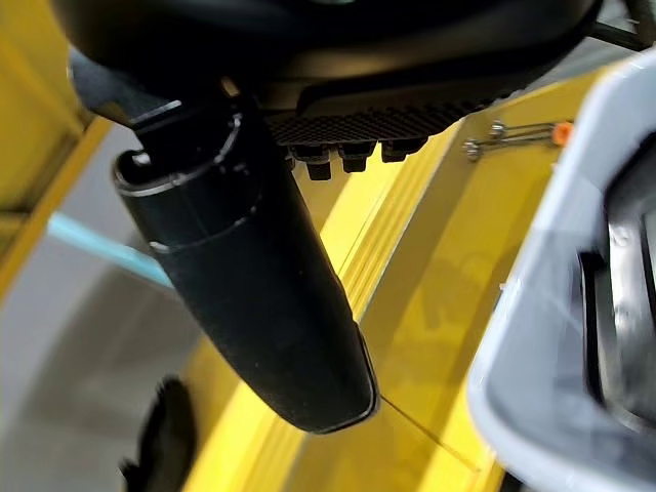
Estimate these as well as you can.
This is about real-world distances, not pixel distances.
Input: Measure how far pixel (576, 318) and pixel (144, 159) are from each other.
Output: 40.1 centimetres.
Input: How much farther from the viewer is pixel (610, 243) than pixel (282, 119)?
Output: 23.1 centimetres.
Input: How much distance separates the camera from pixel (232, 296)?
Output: 7.1 centimetres.
